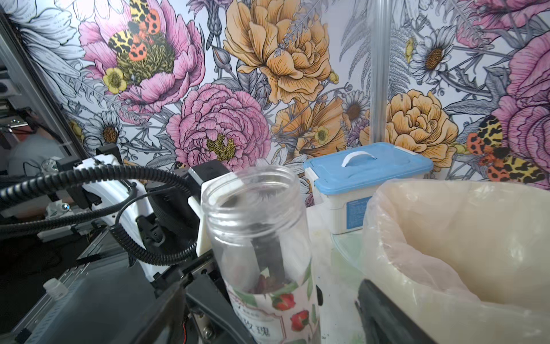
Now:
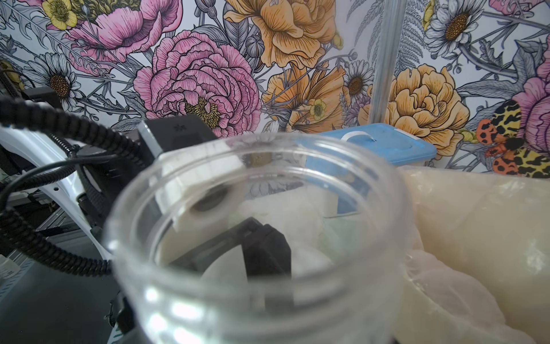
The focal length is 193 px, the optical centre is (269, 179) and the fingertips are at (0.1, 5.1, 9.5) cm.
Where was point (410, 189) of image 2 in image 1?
[400, 198]
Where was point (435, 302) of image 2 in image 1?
[406, 276]
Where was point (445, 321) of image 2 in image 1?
[413, 288]
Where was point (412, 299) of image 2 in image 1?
[393, 277]
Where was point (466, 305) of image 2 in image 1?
[431, 278]
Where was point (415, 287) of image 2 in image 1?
[393, 267]
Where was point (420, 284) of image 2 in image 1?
[397, 265]
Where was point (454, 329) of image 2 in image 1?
[420, 293]
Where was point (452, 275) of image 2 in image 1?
[423, 259]
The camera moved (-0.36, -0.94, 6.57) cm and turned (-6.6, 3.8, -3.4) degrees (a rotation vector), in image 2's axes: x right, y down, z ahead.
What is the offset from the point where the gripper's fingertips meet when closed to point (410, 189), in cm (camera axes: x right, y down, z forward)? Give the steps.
Same point in image 1: (400, 198)
Lens distortion: small
Without the rotation = (400, 198) rotated by (6.6, -3.8, 3.4) degrees = (381, 182)
Disparity in x = 381 − 410 = -29 px
Pixels from centre = 381 − 269 = 112 px
Depth = (focal length × move right − pixels from centre × move ahead) / disparity = (193 × (-0.36) − 112 × 6.57) / (-29) = (-69.48 − 735.84) / (-29) = -805.32 / (-29) = 27.8 cm
Right of the camera = (x − centre x) × depth / focal length = (410 − 269) × 27.8 / 193 = 20.3 cm
Down from the camera = (y − centre y) × depth / focal length = (189 − 179) × 27.8 / 193 = 1.4 cm
From the fingertips = (right, down, depth) − fingertips = (20.3, 1.4, 27.8) − (0.1, 5.1, 9.5) = (20.2, -3.7, 18.3) cm
Is that point where the fingertips would close? no
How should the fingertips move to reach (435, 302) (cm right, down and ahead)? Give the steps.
Same point in image 1: (406, 276)
Lens distortion: small
Without the rotation = (406, 276) rotated by (6.6, -3.8, 3.4) degrees = (377, 253)
Disparity in x = 377 − 435 = -58 px
Pixels from centre = 377 − 269 = 108 px
Depth = (focal length × move right − pixels from centre × move ahead) / disparity = (193 × (-0.36) − 108 × 6.57) / (-58) = (-69.48 − 709.56) / (-58) = -779.04 / (-58) = 13.4 cm
Right of the camera ≈ 11.6 cm
Down from the camera ≈ 8.0 cm
From the fingertips = (right, down, depth) − fingertips = (11.6, 8.0, 13.4) − (0.1, 5.1, 9.5) = (11.5, 2.9, 3.9) cm
Is that point where the fingertips would close? no
